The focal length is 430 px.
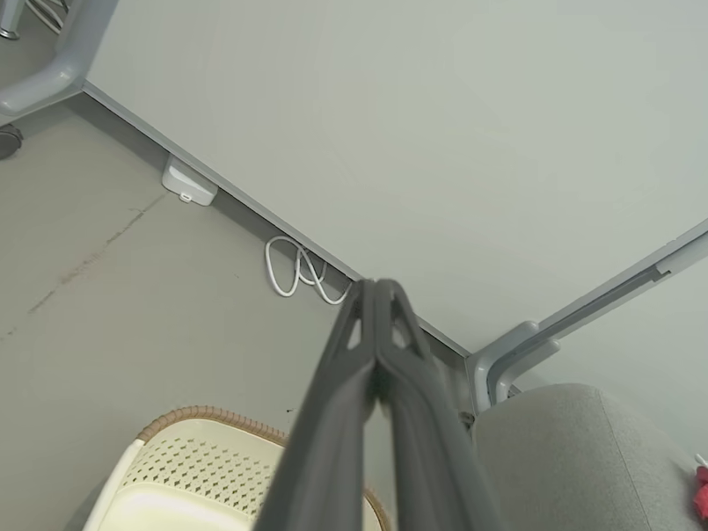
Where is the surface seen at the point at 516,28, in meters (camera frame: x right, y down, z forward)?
(0.227, -0.333, 0.579)

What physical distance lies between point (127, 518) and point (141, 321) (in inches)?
9.77

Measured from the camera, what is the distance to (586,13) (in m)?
0.555

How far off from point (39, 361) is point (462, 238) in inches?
25.63

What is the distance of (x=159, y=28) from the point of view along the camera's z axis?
0.645 meters

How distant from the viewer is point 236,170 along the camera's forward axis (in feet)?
2.535

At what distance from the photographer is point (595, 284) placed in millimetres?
824

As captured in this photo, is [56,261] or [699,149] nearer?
[56,261]

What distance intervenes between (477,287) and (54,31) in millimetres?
969

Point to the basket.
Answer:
(178, 494)

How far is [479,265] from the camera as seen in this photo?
0.829 metres

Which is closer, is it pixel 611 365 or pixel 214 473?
pixel 214 473

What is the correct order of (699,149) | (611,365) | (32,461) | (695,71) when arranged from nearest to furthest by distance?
(32,461) → (695,71) → (699,149) → (611,365)

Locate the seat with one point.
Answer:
(590, 477)

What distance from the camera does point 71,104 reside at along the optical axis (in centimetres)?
76.3

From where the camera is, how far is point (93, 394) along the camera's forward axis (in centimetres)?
51.7

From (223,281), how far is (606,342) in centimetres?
81.0

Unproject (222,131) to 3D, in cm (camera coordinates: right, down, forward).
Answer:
(-21.8, -22.4, 73.0)

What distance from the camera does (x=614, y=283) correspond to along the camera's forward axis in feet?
2.677
